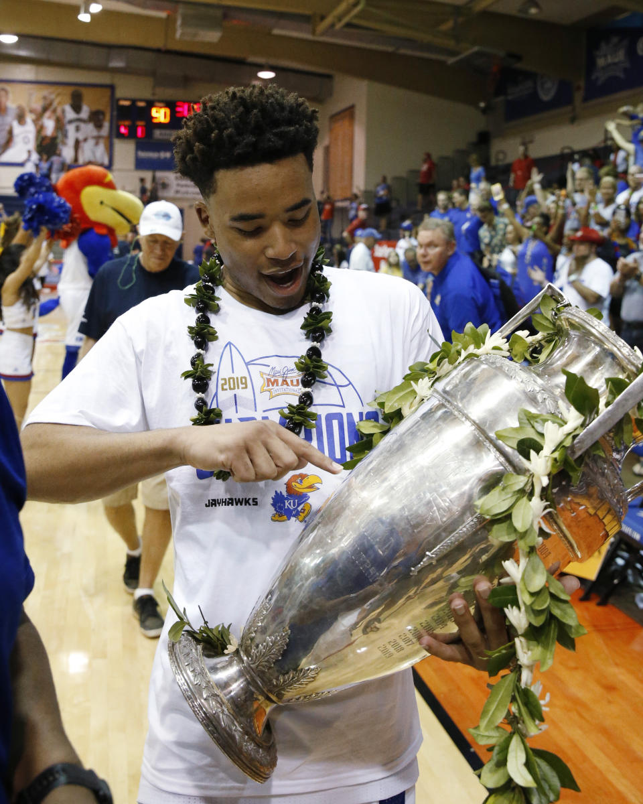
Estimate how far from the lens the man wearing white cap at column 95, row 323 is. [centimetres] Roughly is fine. approx. 458 cm
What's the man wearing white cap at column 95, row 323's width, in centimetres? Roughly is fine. approx. 50 cm
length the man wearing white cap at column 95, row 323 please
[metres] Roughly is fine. approx. 1.62 m
